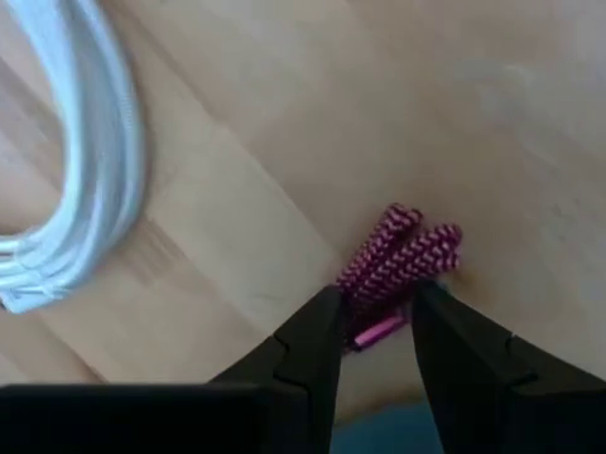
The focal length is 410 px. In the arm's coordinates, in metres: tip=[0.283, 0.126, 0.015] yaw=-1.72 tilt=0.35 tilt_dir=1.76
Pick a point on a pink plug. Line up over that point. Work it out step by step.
Pink plug: at (379, 332)
Going straight down, the gripper lands at: (379, 287)
Offset right in the picture ~ 0.001 m
Offset up in the picture ~ -0.014 m
Picture right, in the arm's axes = (cos(yaw), sin(yaw)) = (cos(-1.72), sin(-1.72)) = (-0.149, -0.989)
Picture up, in the arm's axes = (-sin(yaw), cos(yaw)) = (0.989, -0.149)
Move = offset right * picture right + offset up * picture up = 0.001 * (-0.149, -0.989) + (-0.014) * (0.989, -0.149) = (-0.014, 0.001) m
Goal = tip + move = (0.283, 0.126) + (-0.014, 0.001) = (0.269, 0.127) m
Distance to move = sqrt((-0.014)**2 + 0.001**2) = 0.014 m
Lined up before moving (within 0.02 m)? 0.014 < 0.02, so yes
